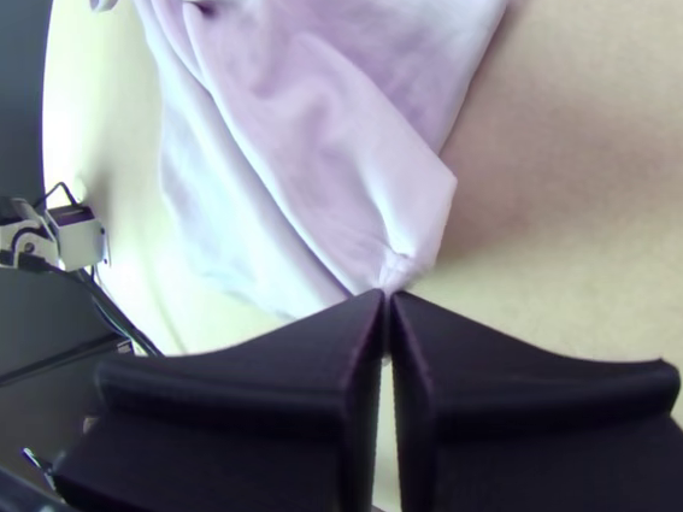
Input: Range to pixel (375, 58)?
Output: about 16.9 cm
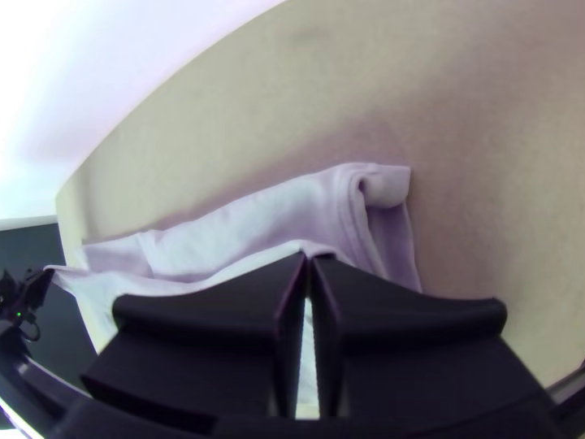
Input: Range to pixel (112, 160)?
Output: about 32.8 cm
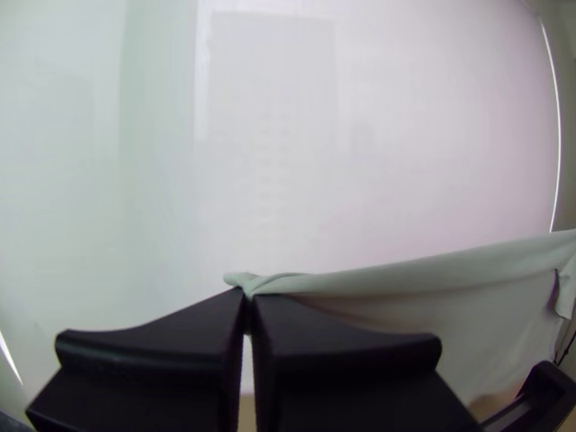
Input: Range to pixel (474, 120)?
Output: about 48.6 cm
